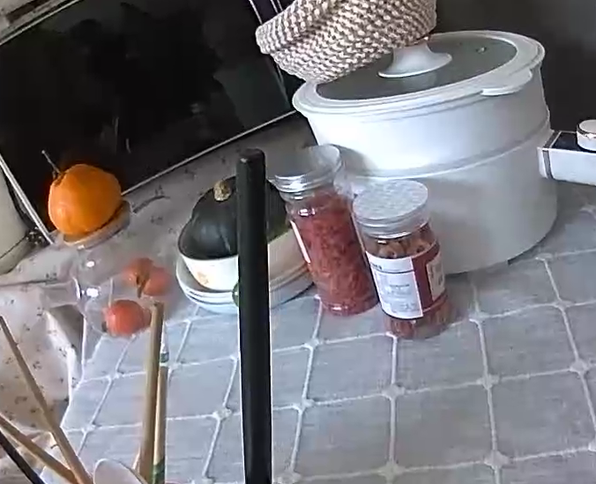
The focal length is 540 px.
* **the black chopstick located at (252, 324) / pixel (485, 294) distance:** 372 millimetres.
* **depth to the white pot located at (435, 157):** 410 millimetres.
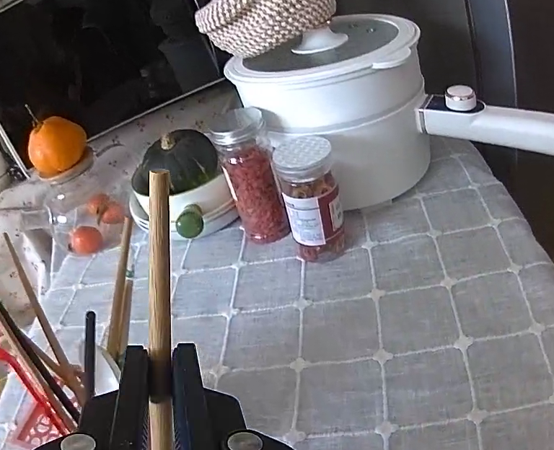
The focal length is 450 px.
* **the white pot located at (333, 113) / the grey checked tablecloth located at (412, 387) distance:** 260 millimetres.
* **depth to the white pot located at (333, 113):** 428 millimetres.
